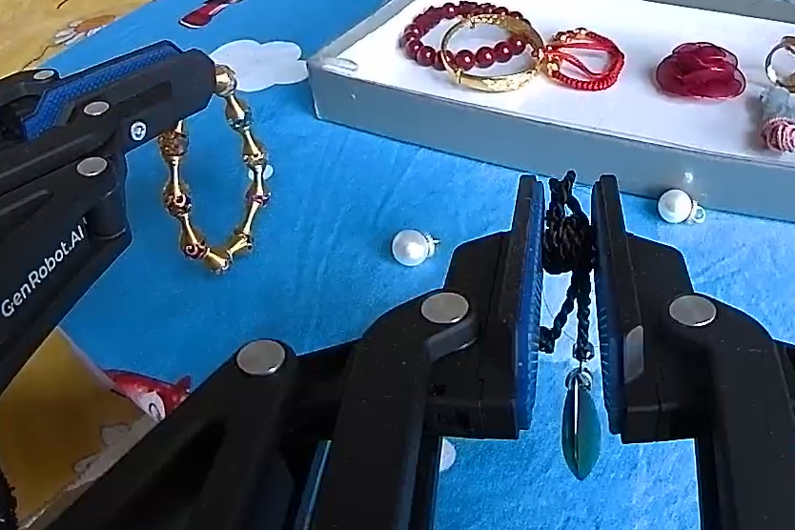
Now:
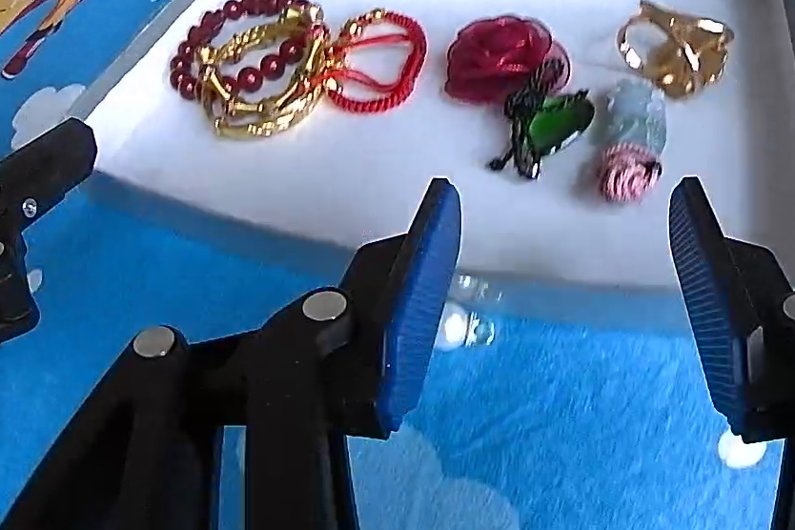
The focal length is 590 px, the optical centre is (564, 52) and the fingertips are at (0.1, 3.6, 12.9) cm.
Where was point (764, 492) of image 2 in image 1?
out of view
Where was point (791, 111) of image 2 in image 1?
out of view
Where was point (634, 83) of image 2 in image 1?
[777, 88]
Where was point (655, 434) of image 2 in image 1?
out of view
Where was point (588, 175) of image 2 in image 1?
[754, 137]
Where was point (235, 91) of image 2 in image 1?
[473, 63]
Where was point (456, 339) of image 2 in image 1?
[680, 217]
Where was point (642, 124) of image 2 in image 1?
[788, 110]
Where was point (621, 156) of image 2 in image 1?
[781, 122]
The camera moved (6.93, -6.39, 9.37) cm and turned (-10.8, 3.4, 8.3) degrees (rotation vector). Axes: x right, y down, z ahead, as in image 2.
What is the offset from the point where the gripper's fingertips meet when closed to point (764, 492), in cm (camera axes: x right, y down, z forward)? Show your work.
Same point in image 1: out of view, so can't triangulate
Depth ≈ 11.0 cm
Right of the camera ≈ 5.0 cm
Down from the camera ≈ 10.9 cm
Offset = (right, down, depth) - fingertips = (5.0, 10.9, 11.0) - (0.1, 3.6, 12.9) = (4.9, 7.3, -1.9) cm
Would the fingertips close on that exact spot? no
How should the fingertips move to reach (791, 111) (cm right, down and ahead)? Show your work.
Same point in image 1: out of view, so can't triangulate
Depth ≈ 19.7 cm
Right of the camera ≈ 8.0 cm
Down from the camera ≈ 2.1 cm
Offset = (right, down, depth) - fingertips = (8.0, 2.1, 19.7) - (0.1, 3.6, 12.9) = (7.9, -1.5, 6.8) cm
Would the fingertips close on that exact spot? no
